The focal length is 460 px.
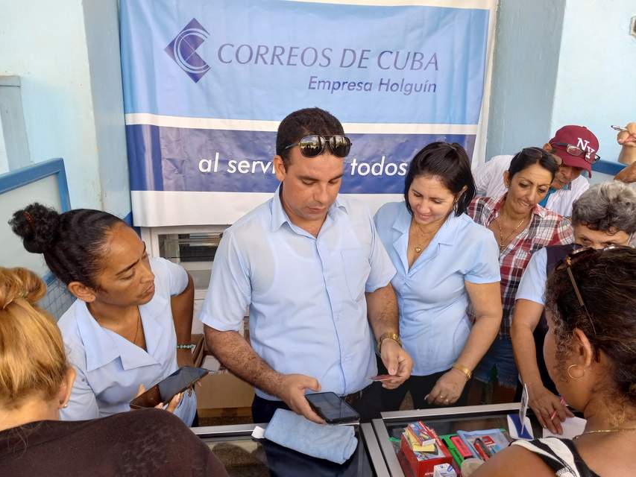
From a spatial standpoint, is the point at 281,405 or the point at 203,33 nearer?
the point at 281,405

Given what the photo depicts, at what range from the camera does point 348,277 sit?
1497mm

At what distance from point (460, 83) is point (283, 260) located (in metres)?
2.27

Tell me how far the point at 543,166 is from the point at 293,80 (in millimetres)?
1616

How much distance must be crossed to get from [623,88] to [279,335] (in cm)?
273

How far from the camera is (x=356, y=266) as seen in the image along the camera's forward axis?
4.98 feet

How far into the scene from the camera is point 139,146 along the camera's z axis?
275cm

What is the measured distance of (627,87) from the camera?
282 cm

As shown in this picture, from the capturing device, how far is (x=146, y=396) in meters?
1.16

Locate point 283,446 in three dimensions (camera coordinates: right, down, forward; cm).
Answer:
(-9, 57, 125)

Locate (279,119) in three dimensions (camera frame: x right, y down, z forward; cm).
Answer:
(-25, -76, 293)

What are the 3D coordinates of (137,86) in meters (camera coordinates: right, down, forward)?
(-1.05, -0.89, 2.66)

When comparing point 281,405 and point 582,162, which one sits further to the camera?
point 582,162

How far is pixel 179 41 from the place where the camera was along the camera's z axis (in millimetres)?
2679

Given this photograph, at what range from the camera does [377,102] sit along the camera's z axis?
3014mm

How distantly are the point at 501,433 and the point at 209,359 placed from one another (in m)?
1.93

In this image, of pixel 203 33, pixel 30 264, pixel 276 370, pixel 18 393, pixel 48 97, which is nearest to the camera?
pixel 18 393

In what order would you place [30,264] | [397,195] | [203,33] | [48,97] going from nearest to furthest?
1. [30,264]
2. [48,97]
3. [203,33]
4. [397,195]

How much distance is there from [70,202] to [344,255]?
4.84ft

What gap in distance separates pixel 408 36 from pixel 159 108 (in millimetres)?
1622

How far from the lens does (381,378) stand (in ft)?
4.50

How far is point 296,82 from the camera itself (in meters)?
2.90

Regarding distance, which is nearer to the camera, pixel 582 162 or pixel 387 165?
pixel 582 162
